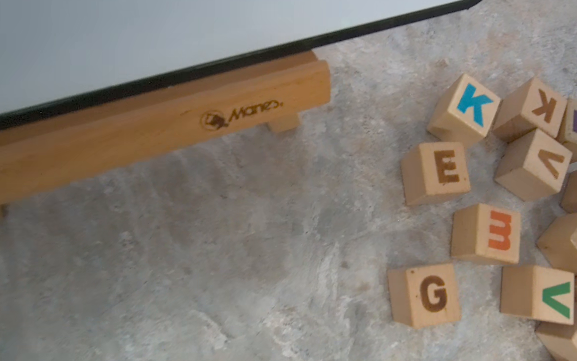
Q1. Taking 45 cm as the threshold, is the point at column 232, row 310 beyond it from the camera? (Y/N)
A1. N

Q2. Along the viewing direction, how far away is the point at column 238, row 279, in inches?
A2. 7.6 in or so.

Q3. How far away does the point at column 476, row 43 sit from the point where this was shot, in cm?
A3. Approximately 24.2 cm.

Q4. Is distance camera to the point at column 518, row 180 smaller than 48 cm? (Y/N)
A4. Y

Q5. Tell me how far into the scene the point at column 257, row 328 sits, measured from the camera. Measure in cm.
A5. 18.8 cm from the camera.

